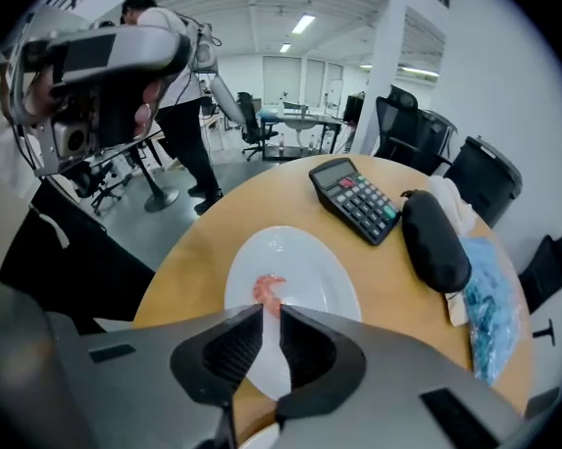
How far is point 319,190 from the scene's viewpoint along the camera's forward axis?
0.220 m

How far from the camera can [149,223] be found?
1082 millimetres

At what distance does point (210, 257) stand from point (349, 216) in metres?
0.191

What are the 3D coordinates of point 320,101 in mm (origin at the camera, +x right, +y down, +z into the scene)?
(1271, -3907, 3897)

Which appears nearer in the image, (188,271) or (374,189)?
(188,271)

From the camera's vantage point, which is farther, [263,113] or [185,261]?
[263,113]

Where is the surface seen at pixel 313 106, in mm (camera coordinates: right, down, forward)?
(1070, -3813, 4048)

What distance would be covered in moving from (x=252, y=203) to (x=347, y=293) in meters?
0.181

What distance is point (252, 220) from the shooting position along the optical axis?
8.18 inches

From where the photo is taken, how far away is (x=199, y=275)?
14.8cm

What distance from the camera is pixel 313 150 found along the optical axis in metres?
2.134

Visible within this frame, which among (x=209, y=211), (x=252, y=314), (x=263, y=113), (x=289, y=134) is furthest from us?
(x=289, y=134)

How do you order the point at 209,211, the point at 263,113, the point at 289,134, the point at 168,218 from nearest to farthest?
the point at 209,211 → the point at 168,218 → the point at 263,113 → the point at 289,134

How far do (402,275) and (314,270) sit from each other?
0.420ft

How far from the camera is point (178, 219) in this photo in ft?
3.683

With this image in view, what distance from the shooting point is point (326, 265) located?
6.06 inches

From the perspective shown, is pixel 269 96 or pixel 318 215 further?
pixel 269 96

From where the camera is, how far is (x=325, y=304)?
0.133 m

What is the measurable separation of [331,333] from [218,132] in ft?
11.541

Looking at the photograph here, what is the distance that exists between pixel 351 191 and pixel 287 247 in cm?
14.1

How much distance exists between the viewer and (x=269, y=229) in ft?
0.577

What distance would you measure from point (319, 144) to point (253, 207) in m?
2.314

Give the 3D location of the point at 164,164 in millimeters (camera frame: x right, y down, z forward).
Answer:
(-1842, -990, 1887)
